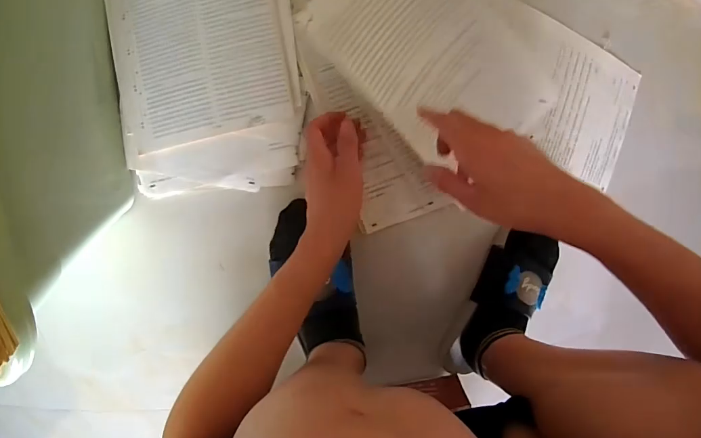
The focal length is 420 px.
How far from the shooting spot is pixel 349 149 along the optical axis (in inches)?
16.75

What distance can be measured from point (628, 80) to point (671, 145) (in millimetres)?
269

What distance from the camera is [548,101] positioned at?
1.690 ft

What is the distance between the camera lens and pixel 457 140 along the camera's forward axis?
341mm

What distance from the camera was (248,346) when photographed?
1.153 ft

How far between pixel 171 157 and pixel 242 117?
0.346 ft

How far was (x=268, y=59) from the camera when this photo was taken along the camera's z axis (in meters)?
0.46

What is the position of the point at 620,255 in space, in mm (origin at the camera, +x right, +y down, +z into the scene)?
(221, 28, 287)

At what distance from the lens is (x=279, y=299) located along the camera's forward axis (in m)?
0.38

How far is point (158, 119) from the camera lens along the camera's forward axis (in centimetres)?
46.9

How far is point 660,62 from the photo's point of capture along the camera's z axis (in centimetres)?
62.6

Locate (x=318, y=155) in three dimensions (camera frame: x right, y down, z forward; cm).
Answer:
(-3.3, -6.7, 43.0)

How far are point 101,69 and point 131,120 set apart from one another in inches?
3.15

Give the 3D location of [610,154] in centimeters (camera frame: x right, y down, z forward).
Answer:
(41.1, -10.4, 55.8)

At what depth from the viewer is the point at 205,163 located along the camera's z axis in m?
0.49
